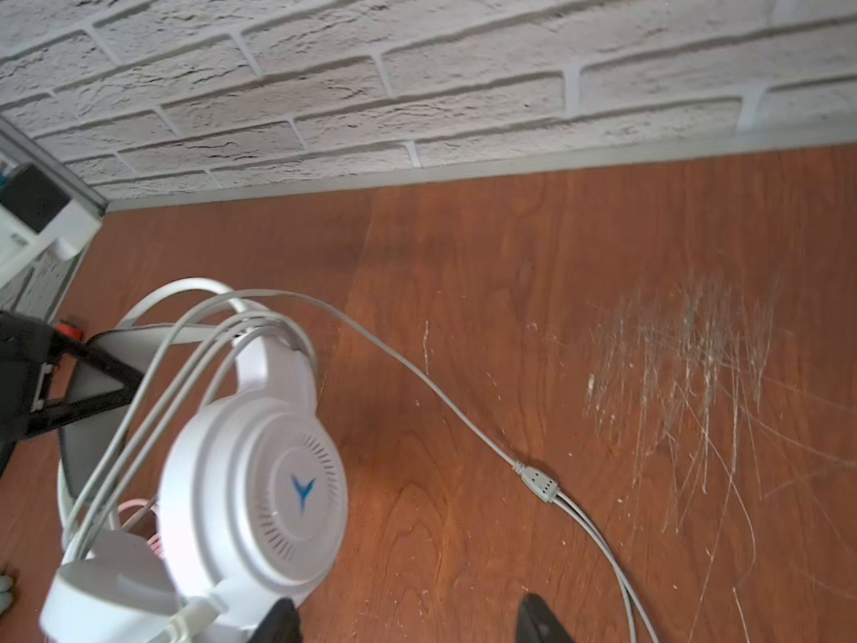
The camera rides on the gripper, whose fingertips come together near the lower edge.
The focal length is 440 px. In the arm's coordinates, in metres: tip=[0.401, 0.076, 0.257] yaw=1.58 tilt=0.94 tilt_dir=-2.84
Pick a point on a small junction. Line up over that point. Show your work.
Small junction: pixel (542, 485)
Spot straight below the gripper: (536, 589)
Error right in the picture ≈ 0.014 m
Error up in the picture ≈ 0.065 m
Picture right, in the arm's axes = (cos(yaw), sin(yaw)) = (cos(1.58), sin(1.58)) = (-0.009, 1.000)
Picture up, in the arm's axes = (-sin(yaw), cos(yaw)) = (-1.000, -0.009)
Move = error right × picture right + error up × picture up = 0.014 × (-0.009, 1.000) + 0.065 × (-1.000, -0.009) = (-0.065, 0.013) m
Target = tip + move = (0.401, 0.076) + (-0.065, 0.013) = (0.336, 0.089) m
Length of the move = √((-0.065)² + 0.013²) = 0.066 m
Lined up already (within 0.02 m)? 0.066 ≥ 0.02, so no
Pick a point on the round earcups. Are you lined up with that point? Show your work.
Round earcups: pixel (251, 503)
Spot straight below the gripper: (536, 589)
Error right in the picture ≈ -0.083 m
Error up in the picture ≈ 0.034 m
Picture right, in the arm's axes = (cos(yaw), sin(yaw)) = (cos(1.58), sin(1.58)) = (-0.009, 1.000)
Picture up, in the arm's axes = (-sin(yaw), cos(yaw)) = (-1.000, -0.009)
Move = error right × picture right + error up × picture up = -0.083 × (-0.009, 1.000) + 0.034 × (-1.000, -0.009) = (-0.033, -0.083) m
Target = tip + move = (0.401, 0.076) + (-0.033, -0.083) = (0.368, -0.007) m
Length of the move = √((-0.033)² + (-0.083)²) = 0.089 m
Lined up (within 0.02 m)? 0.089 ≥ 0.02, so no
